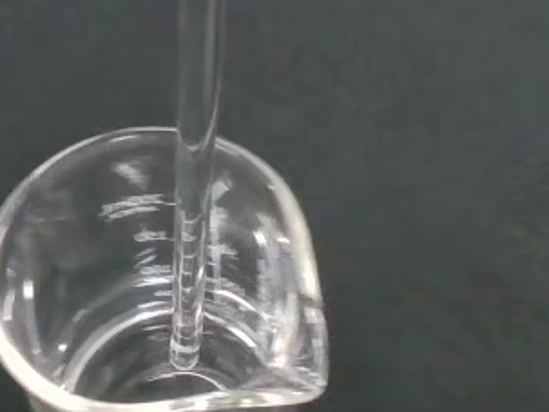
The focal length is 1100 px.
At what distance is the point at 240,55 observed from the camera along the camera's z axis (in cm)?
38.0

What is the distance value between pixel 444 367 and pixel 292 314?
10.0cm

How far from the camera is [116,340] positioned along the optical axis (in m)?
0.29

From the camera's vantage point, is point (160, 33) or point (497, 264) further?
point (160, 33)

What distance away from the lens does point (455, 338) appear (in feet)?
1.07

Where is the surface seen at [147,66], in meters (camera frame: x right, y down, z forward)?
(-0.043, -0.048, 0.377)

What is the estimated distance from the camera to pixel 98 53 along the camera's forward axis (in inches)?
14.92

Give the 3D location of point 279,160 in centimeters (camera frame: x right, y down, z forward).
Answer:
(0.2, -1.5, 35.7)

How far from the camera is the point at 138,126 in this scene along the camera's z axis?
0.36m

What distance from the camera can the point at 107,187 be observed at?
0.25 metres

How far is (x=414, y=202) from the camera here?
35.0 centimetres

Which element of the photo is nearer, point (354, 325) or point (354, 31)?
point (354, 325)

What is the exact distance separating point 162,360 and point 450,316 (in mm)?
85

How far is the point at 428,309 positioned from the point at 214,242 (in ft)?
0.29

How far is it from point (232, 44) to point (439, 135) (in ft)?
0.25

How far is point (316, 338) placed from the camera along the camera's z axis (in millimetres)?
220

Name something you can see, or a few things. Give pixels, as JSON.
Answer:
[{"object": "beaker", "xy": [154, 356]}, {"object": "rod", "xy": [200, 9]}]

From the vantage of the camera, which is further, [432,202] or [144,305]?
[432,202]
